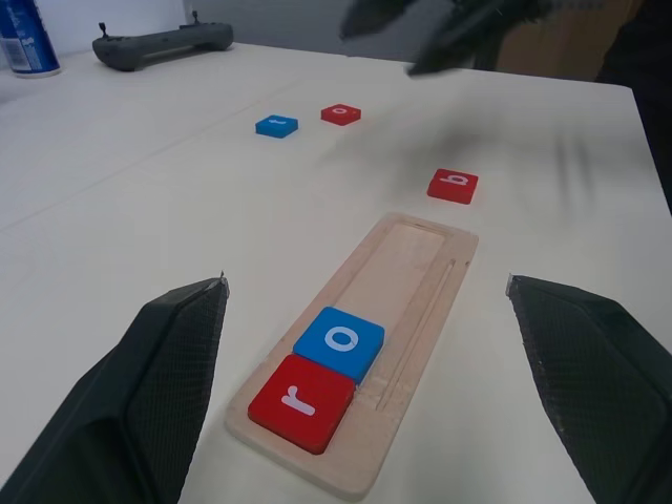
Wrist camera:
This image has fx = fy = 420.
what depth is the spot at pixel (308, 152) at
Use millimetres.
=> The spot at pixel (308, 152) sits about 381 mm away.
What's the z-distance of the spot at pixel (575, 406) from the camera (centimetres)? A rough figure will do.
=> I'd say 8 cm.
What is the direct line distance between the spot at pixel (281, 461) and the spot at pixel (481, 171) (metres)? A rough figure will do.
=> ~0.29 m
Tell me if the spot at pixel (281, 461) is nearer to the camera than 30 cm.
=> Yes
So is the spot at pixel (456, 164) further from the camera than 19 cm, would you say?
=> Yes
